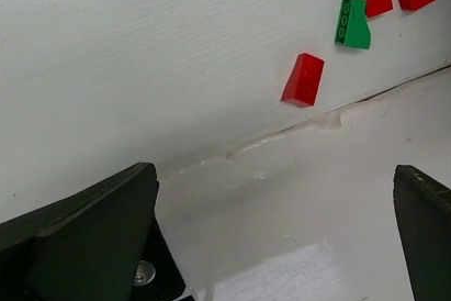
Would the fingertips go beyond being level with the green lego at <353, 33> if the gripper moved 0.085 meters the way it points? nope
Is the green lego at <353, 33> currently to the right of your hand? yep
